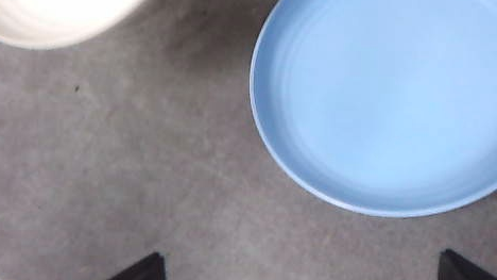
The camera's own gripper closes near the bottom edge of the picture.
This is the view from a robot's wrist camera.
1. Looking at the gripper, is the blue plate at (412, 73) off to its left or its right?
right
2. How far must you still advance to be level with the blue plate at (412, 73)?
approximately 217 mm
